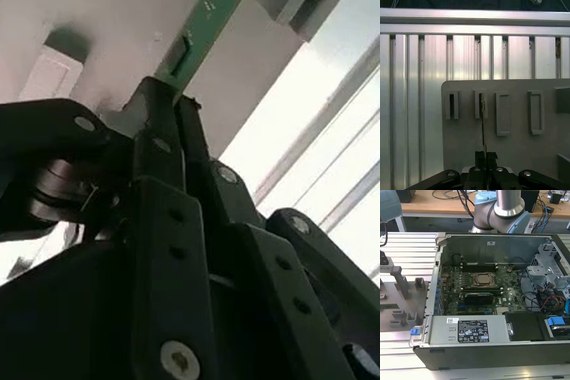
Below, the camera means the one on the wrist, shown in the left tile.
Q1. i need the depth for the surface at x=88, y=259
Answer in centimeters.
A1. 8.5 cm

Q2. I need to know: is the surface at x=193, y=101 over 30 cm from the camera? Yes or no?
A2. no

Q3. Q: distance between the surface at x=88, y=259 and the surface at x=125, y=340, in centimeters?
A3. 2.0 cm

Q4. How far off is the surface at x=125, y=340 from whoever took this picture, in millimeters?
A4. 69 mm

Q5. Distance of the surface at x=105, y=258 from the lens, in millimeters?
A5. 87 mm

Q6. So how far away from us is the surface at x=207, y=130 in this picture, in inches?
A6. 8.8 in

